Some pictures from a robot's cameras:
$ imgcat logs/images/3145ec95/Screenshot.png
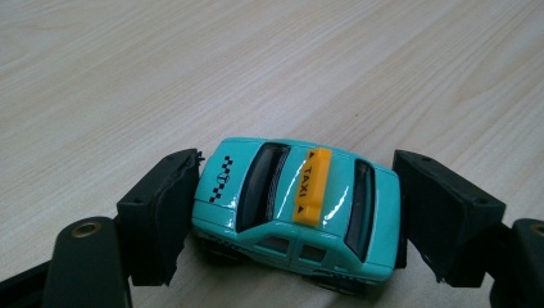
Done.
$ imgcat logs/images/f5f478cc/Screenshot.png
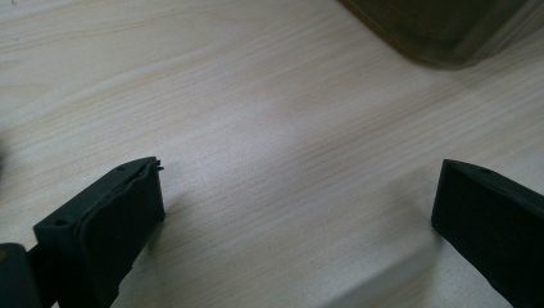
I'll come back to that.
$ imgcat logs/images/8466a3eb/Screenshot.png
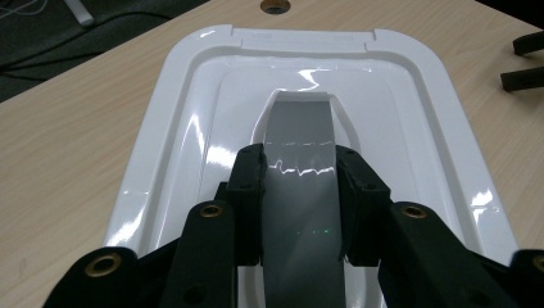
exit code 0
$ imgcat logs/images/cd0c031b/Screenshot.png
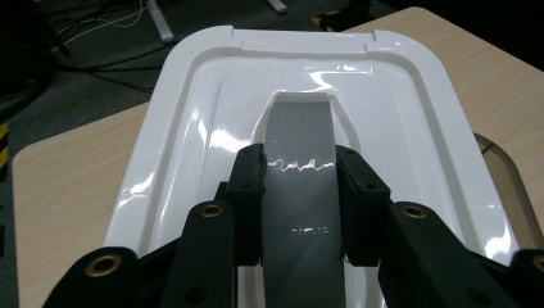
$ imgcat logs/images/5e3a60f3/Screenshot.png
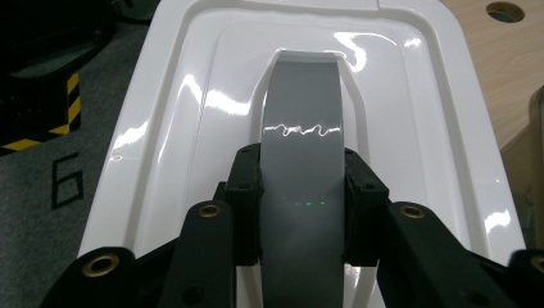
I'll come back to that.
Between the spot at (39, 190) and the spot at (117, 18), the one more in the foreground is the spot at (39, 190).
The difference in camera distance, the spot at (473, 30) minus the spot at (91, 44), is -102.5 cm.
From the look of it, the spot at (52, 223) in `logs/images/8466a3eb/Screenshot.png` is 26.7 cm from the camera.
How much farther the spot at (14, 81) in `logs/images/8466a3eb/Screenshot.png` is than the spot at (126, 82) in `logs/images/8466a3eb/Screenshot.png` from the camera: 88.7 cm.
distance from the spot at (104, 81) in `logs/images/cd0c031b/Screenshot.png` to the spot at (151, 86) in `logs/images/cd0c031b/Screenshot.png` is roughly 26.5 cm
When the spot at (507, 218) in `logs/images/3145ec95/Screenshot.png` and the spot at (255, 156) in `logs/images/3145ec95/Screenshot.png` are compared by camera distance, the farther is the spot at (507, 218) in `logs/images/3145ec95/Screenshot.png`.
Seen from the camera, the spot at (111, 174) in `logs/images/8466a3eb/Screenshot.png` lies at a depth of 29.3 cm.
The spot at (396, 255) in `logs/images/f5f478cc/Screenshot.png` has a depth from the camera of 9.4 cm.
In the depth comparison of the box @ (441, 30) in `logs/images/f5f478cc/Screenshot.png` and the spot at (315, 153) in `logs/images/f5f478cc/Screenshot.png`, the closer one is the spot at (315, 153) in `logs/images/f5f478cc/Screenshot.png`.
